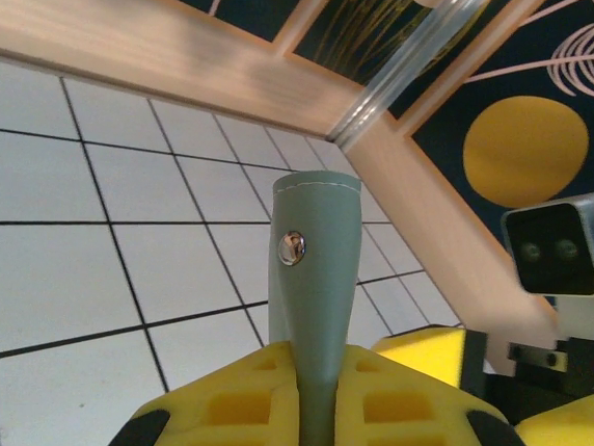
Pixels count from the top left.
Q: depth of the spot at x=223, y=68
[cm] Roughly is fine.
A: Around 58 cm.
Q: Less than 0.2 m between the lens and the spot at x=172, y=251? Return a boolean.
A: false
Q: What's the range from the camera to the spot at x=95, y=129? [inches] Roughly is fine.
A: The camera is 16 in from the spot at x=95, y=129.
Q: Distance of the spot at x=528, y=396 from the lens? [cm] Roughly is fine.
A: Estimated at 19 cm.
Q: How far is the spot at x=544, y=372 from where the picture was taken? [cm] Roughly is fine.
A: About 20 cm from the camera.
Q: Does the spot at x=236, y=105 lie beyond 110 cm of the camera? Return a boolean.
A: false
